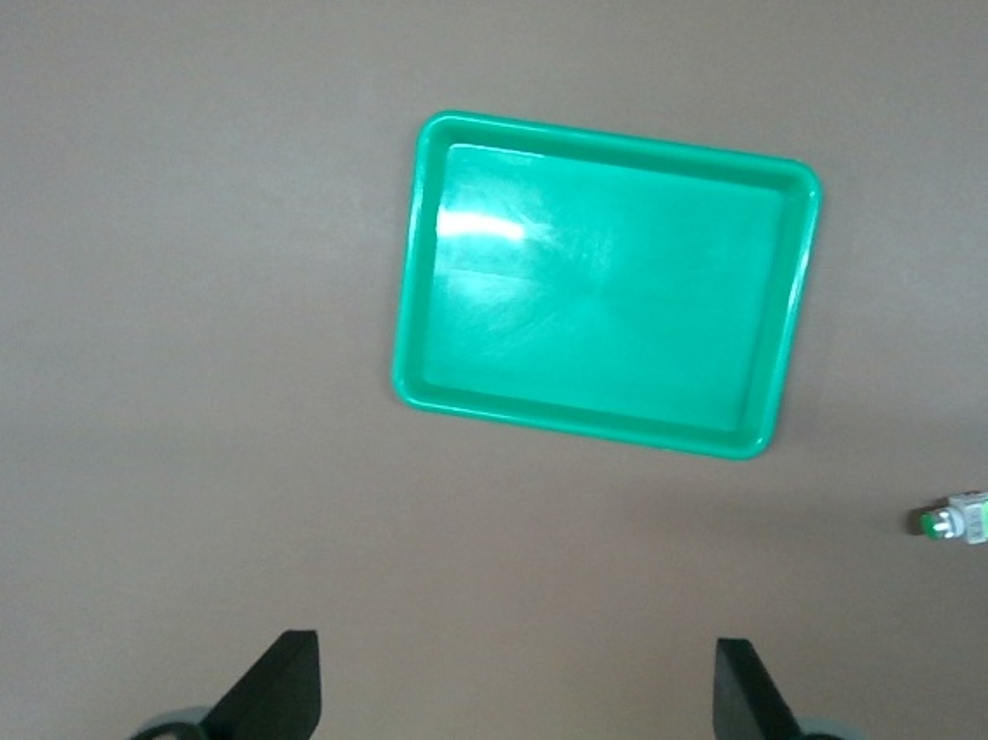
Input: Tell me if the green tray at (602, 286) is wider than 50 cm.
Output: No.
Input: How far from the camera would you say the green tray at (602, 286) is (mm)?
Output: 597 mm.
